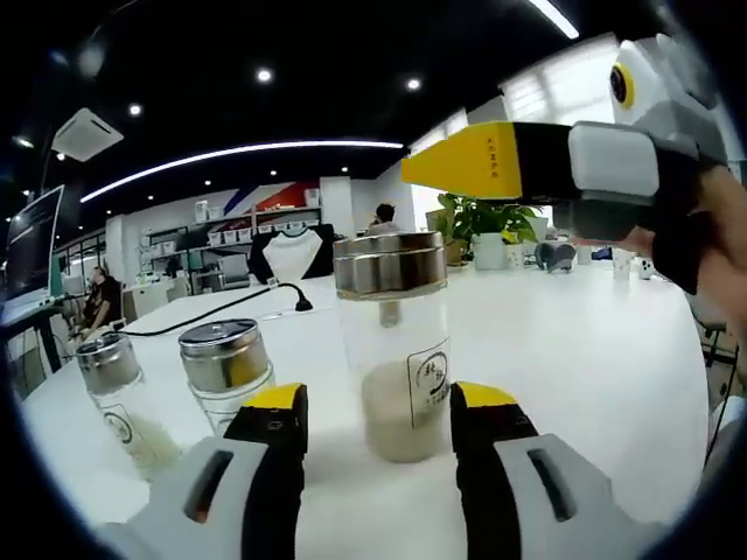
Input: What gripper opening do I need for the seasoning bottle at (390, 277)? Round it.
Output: 5cm
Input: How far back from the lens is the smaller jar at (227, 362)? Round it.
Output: 8cm
